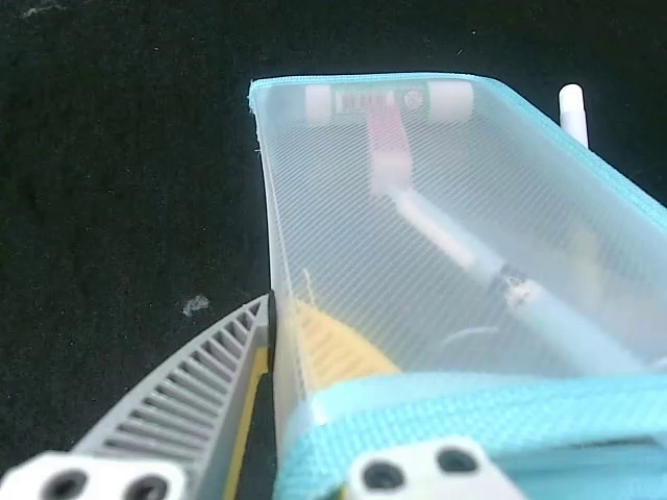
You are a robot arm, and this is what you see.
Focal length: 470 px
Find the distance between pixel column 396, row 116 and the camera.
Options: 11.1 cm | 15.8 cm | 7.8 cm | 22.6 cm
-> 22.6 cm
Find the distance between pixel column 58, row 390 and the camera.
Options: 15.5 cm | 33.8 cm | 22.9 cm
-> 22.9 cm
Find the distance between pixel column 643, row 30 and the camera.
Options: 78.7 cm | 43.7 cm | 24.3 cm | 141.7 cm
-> 24.3 cm
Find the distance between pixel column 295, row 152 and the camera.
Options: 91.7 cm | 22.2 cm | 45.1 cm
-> 22.2 cm
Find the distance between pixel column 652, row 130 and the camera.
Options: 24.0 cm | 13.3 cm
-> 24.0 cm
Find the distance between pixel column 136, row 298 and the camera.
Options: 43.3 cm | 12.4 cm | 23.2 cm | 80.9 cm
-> 23.2 cm
